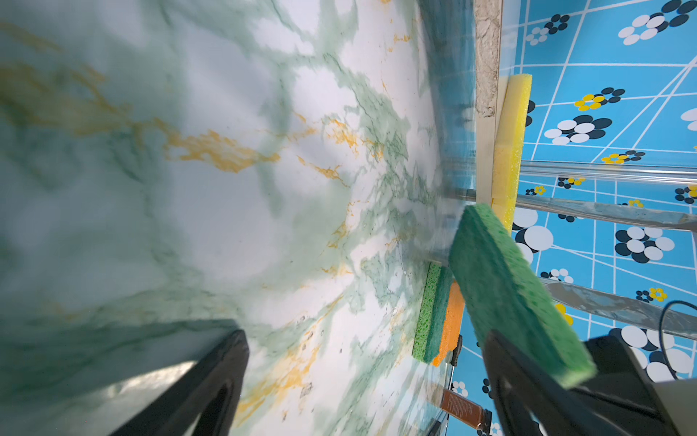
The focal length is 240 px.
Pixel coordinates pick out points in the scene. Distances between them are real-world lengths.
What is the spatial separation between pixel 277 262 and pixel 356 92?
0.097 metres

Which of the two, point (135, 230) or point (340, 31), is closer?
point (135, 230)

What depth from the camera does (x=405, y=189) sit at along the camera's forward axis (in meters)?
0.227

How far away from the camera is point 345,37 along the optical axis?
0.127 meters

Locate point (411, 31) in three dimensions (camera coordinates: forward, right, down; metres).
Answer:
(0.194, 0.038, -0.126)

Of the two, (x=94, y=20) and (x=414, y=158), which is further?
(x=414, y=158)

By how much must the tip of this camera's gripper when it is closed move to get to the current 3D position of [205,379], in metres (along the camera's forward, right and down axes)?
(-0.022, -0.046, -0.002)

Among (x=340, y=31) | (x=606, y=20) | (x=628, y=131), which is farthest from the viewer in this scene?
(x=628, y=131)

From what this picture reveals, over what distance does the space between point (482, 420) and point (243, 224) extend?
0.713 metres

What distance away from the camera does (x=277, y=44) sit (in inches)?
3.72

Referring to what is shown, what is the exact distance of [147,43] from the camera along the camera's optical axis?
0.063m

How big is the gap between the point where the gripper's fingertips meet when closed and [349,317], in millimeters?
78

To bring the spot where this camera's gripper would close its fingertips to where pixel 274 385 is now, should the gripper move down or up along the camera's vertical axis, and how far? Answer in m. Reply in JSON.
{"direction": "down", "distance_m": 0.030}

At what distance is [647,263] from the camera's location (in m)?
0.676

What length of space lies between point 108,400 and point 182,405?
0.020 m

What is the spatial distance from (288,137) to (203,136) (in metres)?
0.034

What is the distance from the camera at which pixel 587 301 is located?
14.10 inches

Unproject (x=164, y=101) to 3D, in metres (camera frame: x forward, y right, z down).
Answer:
(0.067, -0.055, -0.026)

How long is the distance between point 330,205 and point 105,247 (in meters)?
0.088

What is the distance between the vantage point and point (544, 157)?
83.7 centimetres

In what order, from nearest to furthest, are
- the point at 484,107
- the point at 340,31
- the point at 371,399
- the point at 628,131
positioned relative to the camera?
the point at 340,31 < the point at 484,107 < the point at 371,399 < the point at 628,131

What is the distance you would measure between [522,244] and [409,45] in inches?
32.83

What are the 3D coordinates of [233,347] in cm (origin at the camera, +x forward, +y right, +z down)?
(8.7, -4.7, 4.9)

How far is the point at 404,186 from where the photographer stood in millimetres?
224

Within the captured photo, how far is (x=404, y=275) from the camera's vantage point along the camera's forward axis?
0.254 m

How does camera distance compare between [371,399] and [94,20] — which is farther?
[371,399]

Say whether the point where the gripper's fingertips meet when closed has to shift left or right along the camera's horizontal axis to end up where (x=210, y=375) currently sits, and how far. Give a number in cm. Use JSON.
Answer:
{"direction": "left", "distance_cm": 4.6}
